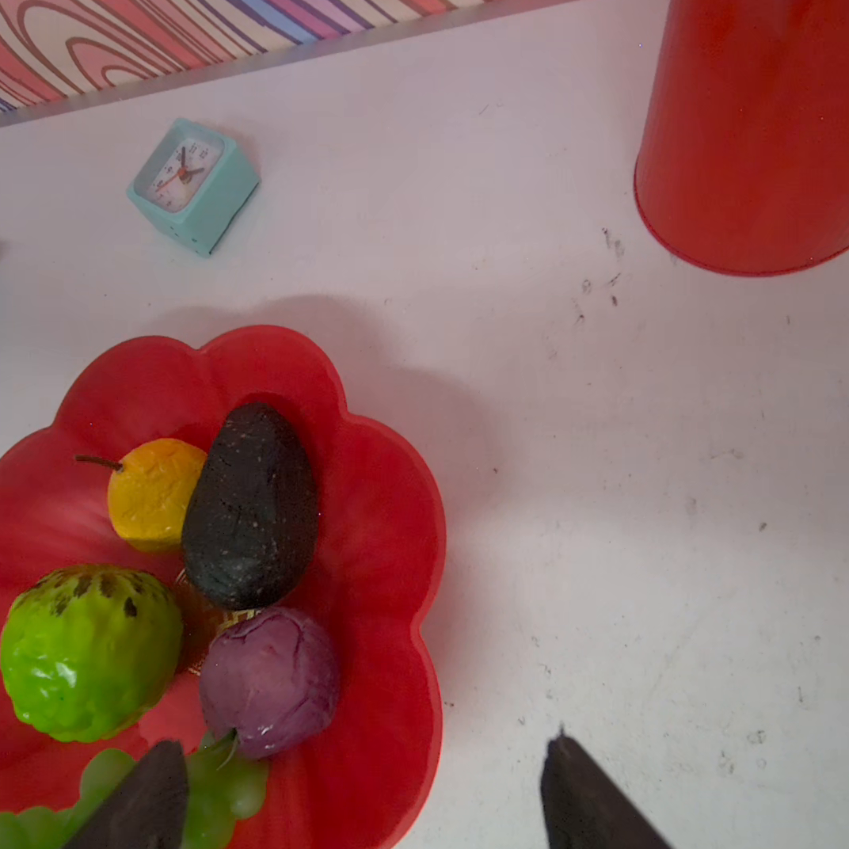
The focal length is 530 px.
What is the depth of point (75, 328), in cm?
35.9
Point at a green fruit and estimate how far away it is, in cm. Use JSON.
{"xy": [89, 649], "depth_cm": 21.4}
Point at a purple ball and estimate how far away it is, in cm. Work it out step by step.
Pixel: (272, 679)
Opposite edges: (203, 713), (336, 652)
Size in the image = sqrt((336 - 203)^2 + (713 - 652)^2) = 146 px
Real size: about 5.5 cm
Depth = focal length * real size / size in the image = 530 * 5.5 / 146 = 20.0 cm
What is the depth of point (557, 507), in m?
0.240
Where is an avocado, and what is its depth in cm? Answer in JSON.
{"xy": [249, 511], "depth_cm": 22.2}
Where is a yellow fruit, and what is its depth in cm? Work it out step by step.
Pixel: (153, 489)
Opposite edges: (134, 547), (167, 438)
Size in the image = sqrt((167 - 134)^2 + (547 - 438)^2) = 114 px
Real size: about 5.1 cm
Depth = focal length * real size / size in the image = 530 * 5.1 / 114 = 23.7 cm
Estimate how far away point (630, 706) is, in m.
0.213
